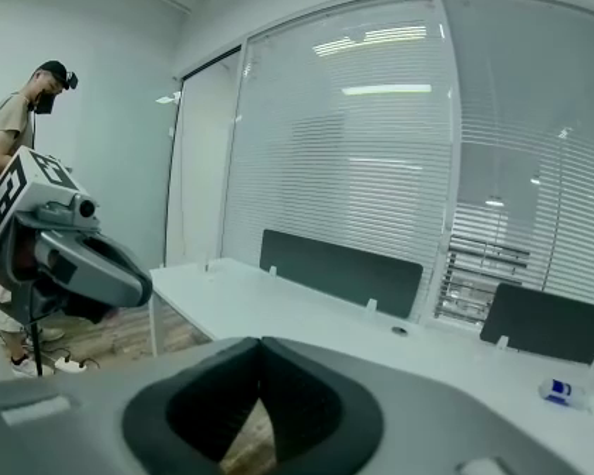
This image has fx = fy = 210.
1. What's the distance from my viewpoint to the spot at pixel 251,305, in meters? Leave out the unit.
0.798
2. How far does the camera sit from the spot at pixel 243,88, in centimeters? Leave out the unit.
125.5
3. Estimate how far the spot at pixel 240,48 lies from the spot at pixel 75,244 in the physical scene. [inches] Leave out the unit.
74.8
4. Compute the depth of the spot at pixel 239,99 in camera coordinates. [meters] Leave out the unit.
1.275
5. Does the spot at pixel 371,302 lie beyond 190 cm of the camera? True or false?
false
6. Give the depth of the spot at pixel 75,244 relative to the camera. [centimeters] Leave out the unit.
11.9
